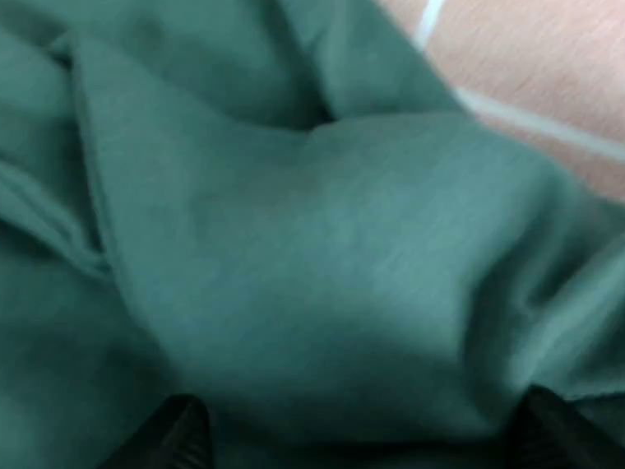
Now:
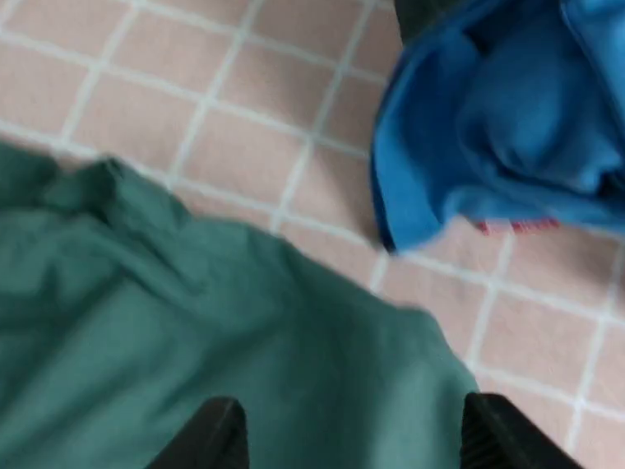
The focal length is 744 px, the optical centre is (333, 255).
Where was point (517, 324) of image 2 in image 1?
out of view
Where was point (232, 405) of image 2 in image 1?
on the gripper
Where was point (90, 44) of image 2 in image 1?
out of view
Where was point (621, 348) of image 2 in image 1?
out of view
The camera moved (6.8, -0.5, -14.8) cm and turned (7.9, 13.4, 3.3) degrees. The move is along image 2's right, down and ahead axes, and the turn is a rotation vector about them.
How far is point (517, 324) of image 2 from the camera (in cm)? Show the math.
In image 1: out of view, so can't triangulate
Depth: about 30.2 cm
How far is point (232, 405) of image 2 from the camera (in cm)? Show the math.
In image 1: it moves with the camera, so can't triangulate
Depth: about 11.0 cm
